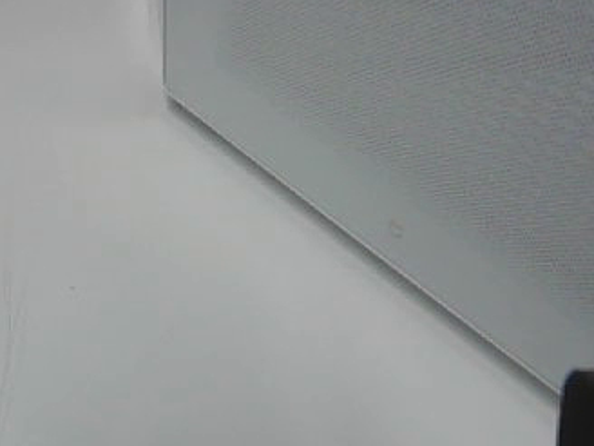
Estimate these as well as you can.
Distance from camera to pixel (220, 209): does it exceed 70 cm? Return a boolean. false
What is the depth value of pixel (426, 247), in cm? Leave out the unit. 43.6
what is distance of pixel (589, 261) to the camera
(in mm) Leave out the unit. 368
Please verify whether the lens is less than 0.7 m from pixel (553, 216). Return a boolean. true
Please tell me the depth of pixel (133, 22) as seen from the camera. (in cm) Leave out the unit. 59.1
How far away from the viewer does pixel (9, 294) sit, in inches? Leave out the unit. 17.0
